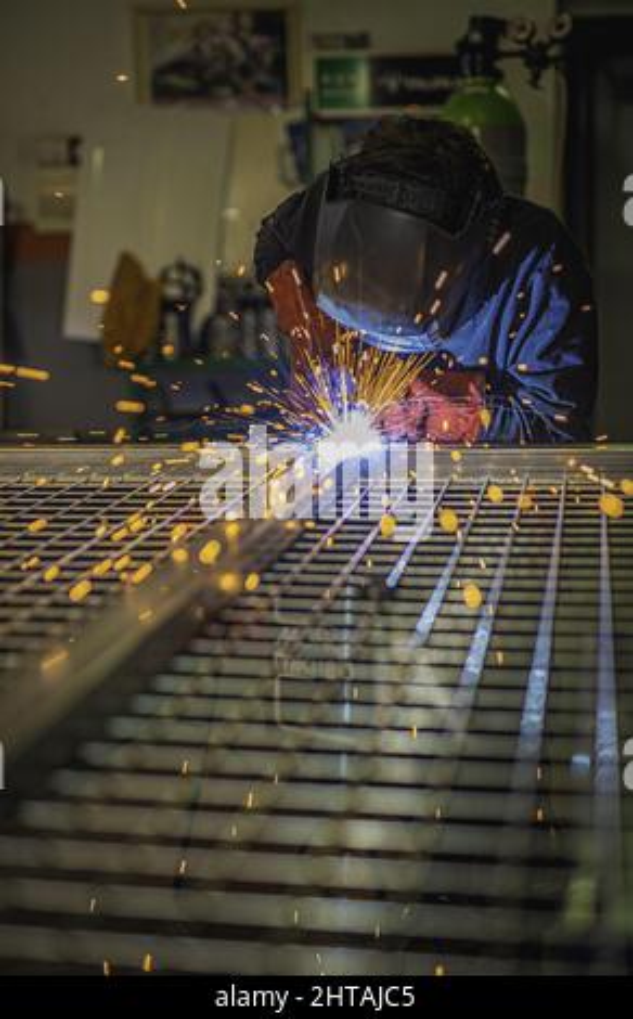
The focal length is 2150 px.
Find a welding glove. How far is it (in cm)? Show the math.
Position in the image: (300, 315)
Opposite edges: (280, 265), (317, 358)
Size in pixels = √((317 - 280)² + (358 - 265)²) = 100 px
Real size ≈ 16.7 cm
Depth = focal length · real size / size in pixels = 2150 · 16.7 / 100 = 359.1 cm
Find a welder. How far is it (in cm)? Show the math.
Position in the image: (441, 285)
Opposite edges: (315, 181), (588, 415)
Size in pixels = √((588 - 315)² + (415 - 181)²) = 360 px
Real size ≈ 58.4 cm
Depth = focal length · real size / size in pixels = 2150 · 58.4 / 360 = 348.8 cm
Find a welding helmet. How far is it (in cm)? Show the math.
Position in the image: (399, 254)
Opposite edges: (317, 224), (484, 287)
Size in pixels = √((484 - 317)² + (287 - 224)²) = 178 px
Real size ≈ 28.5 cm
Depth = focal length · real size / size in pixels = 2150 · 28.5 / 178 = 344.2 cm
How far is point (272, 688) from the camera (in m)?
2.395
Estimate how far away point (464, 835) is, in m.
2.196
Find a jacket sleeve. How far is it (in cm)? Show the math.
Position in the image: (547, 350)
Opposite edges: (536, 441), (560, 226)
Size in pixels = √((560 - 536)² + (441 - 226)²) = 216 px
Real size ≈ 35.3 cm
Depth = focal length · real size / size in pixels = 2150 · 35.3 / 216 = 351.4 cm
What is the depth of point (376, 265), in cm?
342.0
